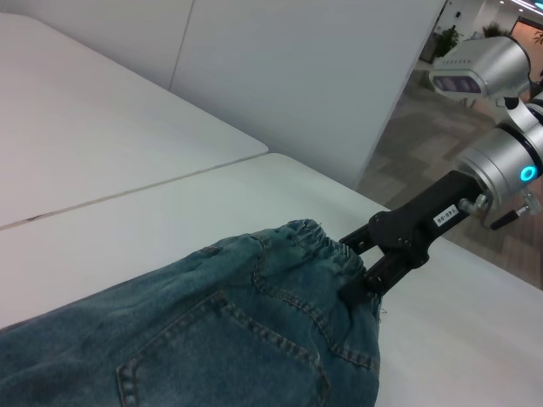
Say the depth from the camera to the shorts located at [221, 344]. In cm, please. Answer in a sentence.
In this image, the depth of the shorts located at [221, 344] is roughly 36.7 cm.

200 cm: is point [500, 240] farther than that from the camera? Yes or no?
Yes.

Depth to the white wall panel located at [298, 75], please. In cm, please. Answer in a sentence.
The white wall panel located at [298, 75] has a depth from the camera of 83.7 cm.

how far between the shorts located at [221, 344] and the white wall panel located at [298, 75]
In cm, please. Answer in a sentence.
The white wall panel located at [298, 75] lies at a distance from the shorts located at [221, 344] of about 56.3 cm.

